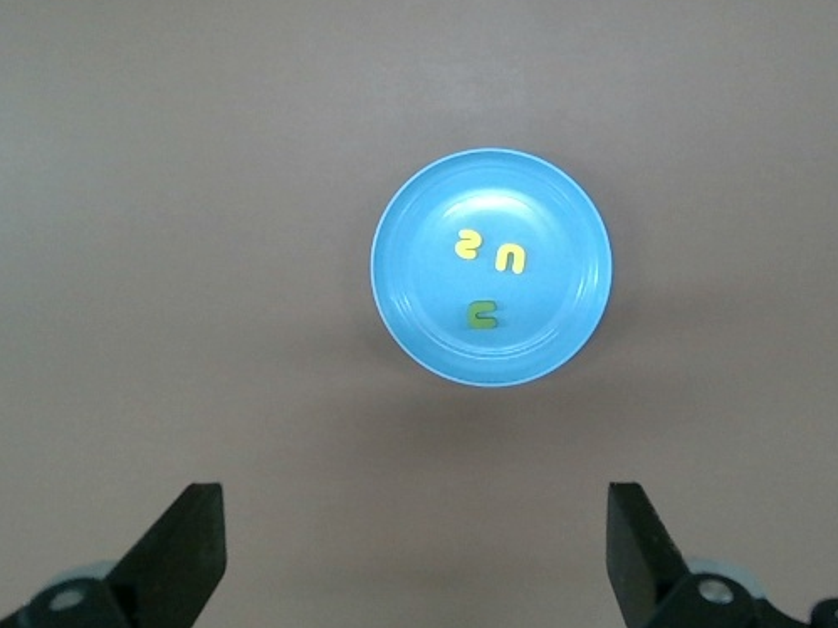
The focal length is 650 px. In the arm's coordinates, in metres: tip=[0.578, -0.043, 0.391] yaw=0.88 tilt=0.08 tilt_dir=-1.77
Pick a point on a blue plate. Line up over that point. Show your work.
Blue plate: pixel (419, 229)
Spot straight below the gripper: (478, 267)
Error right in the image ~ -0.050 m
Error up in the image ~ 0.032 m
Image right, in the arm's axes = (cos(yaw), sin(yaw)) = (cos(0.88), sin(0.88)) = (0.637, 0.771)
Image up, in the arm's axes = (-sin(yaw), cos(yaw)) = (-0.771, 0.637)
Move = error right * image right + error up * image up = -0.050 * (0.637, 0.771) + 0.032 * (-0.771, 0.637) = (-0.057, -0.018) m
Goal = tip + move = (0.578, -0.043) + (-0.057, -0.018) = (0.521, -0.061) m
Length of the move = sqrt((-0.057)**2 + (-0.018)**2) = 0.060 m
Lined up before the move (within 0.02 m)? 0.060 >= 0.02, so no
